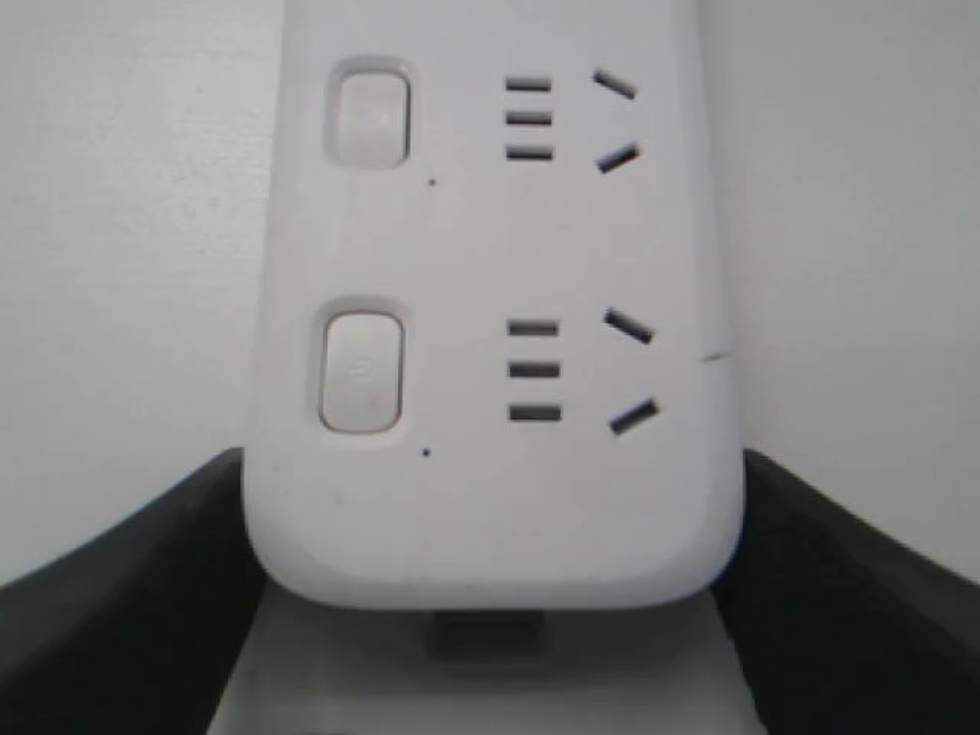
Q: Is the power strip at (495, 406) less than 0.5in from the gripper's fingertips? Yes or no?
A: no
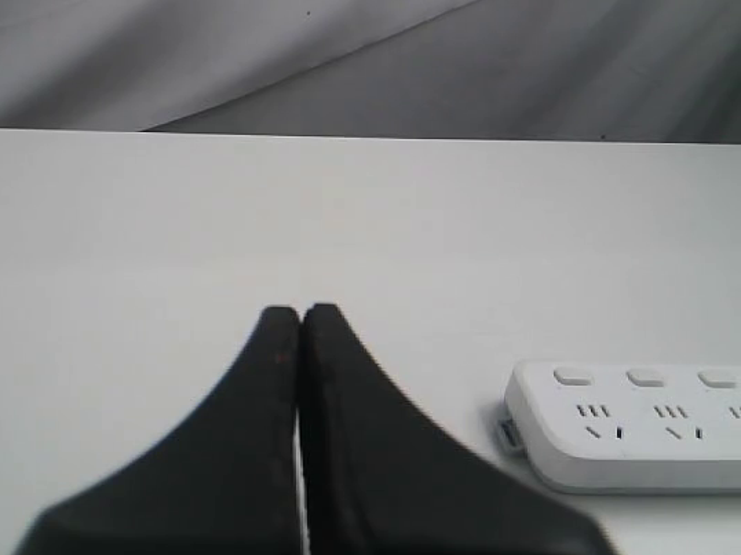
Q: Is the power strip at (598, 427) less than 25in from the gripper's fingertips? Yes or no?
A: yes
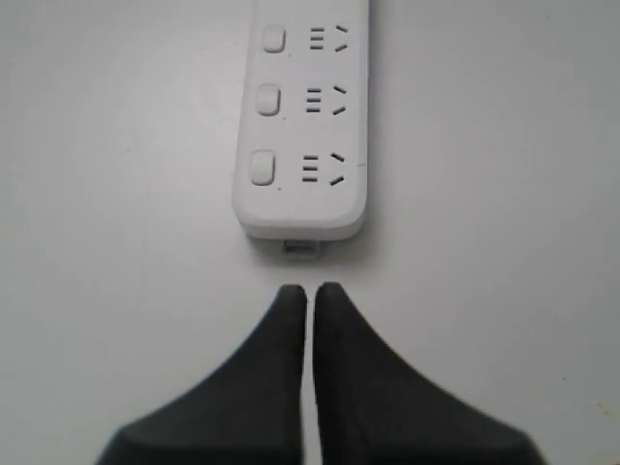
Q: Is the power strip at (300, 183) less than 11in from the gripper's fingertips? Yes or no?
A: yes
